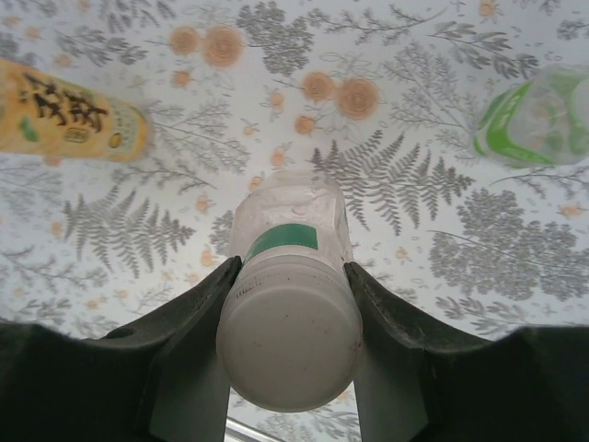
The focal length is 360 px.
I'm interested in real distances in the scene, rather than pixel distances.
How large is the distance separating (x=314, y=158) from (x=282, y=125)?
0.152 feet

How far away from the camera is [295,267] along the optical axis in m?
0.107

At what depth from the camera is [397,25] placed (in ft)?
1.122

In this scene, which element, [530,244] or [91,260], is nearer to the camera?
[530,244]

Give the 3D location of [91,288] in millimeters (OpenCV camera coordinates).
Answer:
(-237, 80, 416)

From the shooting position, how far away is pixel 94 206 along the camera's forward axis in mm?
405

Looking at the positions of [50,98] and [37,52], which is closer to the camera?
[50,98]

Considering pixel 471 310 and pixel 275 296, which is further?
pixel 471 310

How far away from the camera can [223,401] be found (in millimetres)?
111

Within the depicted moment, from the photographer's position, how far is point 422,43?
341mm

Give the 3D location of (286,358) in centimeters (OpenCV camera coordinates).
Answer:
(-0.3, 3.9, 10.1)

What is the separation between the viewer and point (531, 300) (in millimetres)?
350

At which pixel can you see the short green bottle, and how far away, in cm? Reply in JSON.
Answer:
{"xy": [539, 115], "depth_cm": 22.7}

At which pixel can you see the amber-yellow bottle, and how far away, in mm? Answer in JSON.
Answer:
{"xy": [68, 115], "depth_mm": 266}

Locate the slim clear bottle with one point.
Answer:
[287, 226]

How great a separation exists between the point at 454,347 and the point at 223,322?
0.063 metres

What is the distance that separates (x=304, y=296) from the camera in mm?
99

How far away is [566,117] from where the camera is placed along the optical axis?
0.688ft

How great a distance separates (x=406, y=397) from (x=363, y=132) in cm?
31.8

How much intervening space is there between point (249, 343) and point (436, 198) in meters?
0.299
